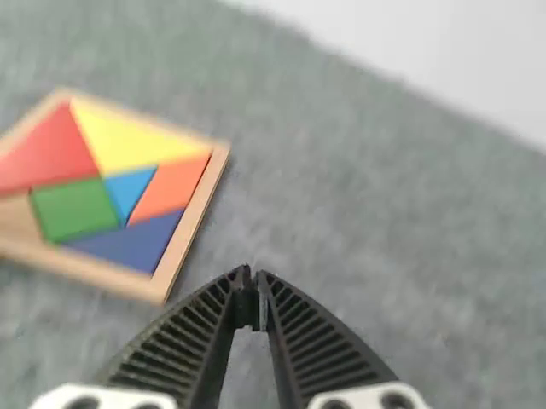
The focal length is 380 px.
Depth-wise, of pixel column 207, row 236 and pixel column 240, row 64, the nearer is pixel column 207, row 236.
As for pixel column 316, row 245 and pixel column 287, row 162, the farther away is pixel column 287, row 162.
The distance between the lens and pixel column 377, row 321 is 207 mm.
From pixel column 240, row 64 to pixel column 207, row 236 it is 166 mm.
